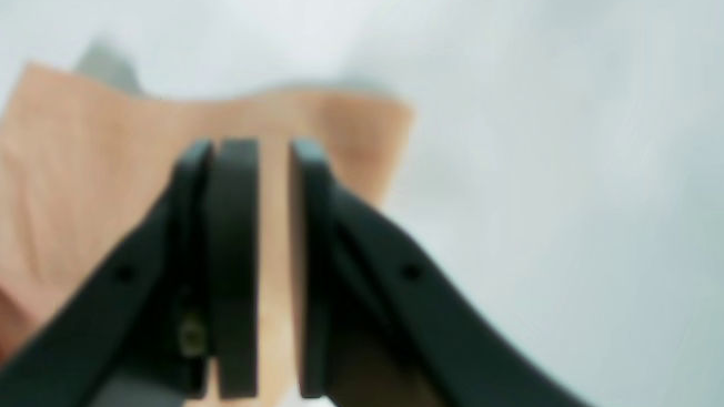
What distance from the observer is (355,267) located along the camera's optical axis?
0.09 meters

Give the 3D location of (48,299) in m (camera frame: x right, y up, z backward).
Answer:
(-0.097, -0.030, -0.176)

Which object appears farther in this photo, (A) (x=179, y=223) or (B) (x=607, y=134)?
(B) (x=607, y=134)

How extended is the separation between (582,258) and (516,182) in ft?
0.10

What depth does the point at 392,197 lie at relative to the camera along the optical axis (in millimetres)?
190

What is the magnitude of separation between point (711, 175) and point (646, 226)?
0.083 feet

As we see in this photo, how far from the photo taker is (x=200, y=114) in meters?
0.19

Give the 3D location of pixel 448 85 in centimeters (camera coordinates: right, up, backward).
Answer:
(2.6, 3.7, -20.0)

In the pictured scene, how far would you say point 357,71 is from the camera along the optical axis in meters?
0.20

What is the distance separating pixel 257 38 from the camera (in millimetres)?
200

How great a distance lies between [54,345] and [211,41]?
0.495ft

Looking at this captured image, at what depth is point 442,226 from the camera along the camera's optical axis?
190 mm

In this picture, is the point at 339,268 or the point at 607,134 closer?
the point at 339,268

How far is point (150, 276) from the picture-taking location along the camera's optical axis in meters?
0.08

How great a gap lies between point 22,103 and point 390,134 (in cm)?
12.1

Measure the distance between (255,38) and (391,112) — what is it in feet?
0.17

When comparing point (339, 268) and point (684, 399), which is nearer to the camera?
point (339, 268)

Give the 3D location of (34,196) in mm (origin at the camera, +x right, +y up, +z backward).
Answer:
(-105, 2, -182)

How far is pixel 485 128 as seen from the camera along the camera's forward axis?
0.20 metres

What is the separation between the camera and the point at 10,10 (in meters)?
0.20

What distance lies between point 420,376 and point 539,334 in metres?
0.12
